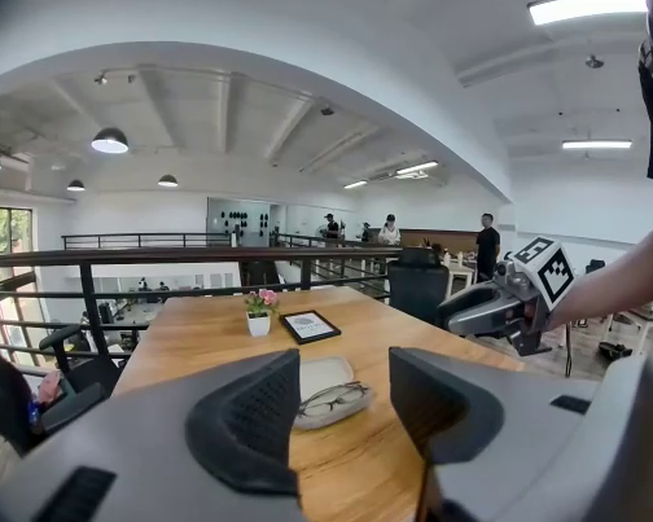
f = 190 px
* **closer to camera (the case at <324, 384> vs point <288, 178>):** The case at <324, 384>
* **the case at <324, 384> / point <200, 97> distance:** 4.81 m
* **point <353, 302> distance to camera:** 0.96 m
